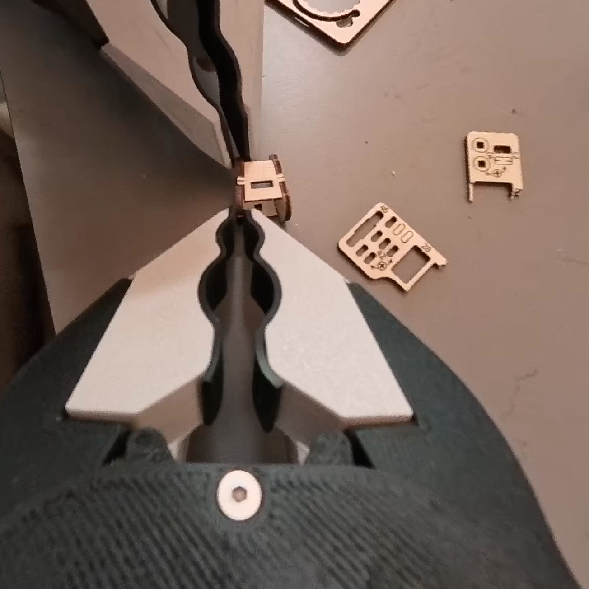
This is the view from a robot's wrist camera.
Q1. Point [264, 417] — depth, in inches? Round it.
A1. 3 inches.

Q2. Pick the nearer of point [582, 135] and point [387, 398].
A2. Point [387, 398].

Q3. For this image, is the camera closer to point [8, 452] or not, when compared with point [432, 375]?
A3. Yes.

